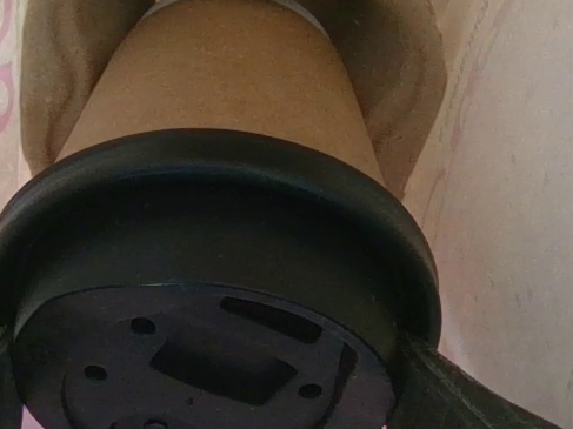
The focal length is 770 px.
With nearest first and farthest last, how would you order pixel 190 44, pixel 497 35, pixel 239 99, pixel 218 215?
1. pixel 218 215
2. pixel 239 99
3. pixel 190 44
4. pixel 497 35

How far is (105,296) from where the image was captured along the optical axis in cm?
12.0

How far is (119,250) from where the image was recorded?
0.400 feet

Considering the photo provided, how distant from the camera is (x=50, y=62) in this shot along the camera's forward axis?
0.222 m

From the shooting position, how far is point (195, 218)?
124 mm

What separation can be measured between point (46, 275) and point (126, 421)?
0.035m

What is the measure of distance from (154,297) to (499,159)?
150 mm

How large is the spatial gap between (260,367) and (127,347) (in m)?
0.025

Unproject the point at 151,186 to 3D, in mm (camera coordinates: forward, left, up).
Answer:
(128, 23, 5)

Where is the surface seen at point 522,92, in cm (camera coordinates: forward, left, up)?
(22.5, -6.6, 3.4)

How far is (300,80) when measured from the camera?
16.5 cm

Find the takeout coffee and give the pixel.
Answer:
[213,89]

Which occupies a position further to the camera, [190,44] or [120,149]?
[190,44]

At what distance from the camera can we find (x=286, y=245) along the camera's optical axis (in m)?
0.126

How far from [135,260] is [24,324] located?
2.4cm

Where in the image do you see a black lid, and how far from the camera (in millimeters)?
(210, 371), 138 millimeters

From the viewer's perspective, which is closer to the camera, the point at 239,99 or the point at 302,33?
the point at 239,99

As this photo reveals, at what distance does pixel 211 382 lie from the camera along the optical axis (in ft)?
0.452

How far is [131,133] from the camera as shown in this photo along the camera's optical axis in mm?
139
